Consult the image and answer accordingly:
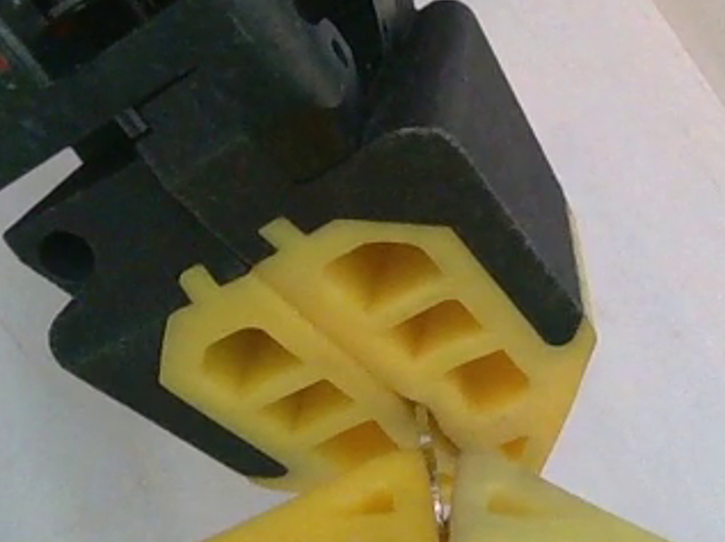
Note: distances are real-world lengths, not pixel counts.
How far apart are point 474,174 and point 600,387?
0.272 metres

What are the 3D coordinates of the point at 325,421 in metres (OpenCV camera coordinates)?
(-0.004, 0.018, 0.111)

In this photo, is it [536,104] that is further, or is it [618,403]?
[536,104]

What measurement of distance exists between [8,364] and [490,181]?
0.563 ft

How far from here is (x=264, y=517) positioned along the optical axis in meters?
0.080

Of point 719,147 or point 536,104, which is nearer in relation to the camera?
point 536,104

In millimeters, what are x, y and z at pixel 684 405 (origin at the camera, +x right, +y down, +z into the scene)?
(132, 55, 364)

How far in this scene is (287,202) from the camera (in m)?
0.087

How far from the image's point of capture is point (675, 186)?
452 mm

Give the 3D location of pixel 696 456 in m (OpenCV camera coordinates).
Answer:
(0.131, 0.072, 0.351)

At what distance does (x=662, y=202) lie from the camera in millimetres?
437

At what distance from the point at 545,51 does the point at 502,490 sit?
0.398 metres

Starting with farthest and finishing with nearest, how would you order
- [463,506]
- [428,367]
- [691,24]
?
[691,24] → [428,367] → [463,506]

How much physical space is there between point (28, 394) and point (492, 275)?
16.2 centimetres

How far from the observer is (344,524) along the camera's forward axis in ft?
0.257

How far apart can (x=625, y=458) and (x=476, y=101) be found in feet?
0.842

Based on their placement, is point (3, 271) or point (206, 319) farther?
point (3, 271)

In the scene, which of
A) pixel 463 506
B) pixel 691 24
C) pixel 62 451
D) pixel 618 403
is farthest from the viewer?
pixel 691 24

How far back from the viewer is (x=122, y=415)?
0.235 meters

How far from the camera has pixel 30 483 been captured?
8.49 inches

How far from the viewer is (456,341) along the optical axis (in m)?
0.102

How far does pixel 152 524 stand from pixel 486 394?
0.139m

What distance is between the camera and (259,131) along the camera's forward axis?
82 millimetres
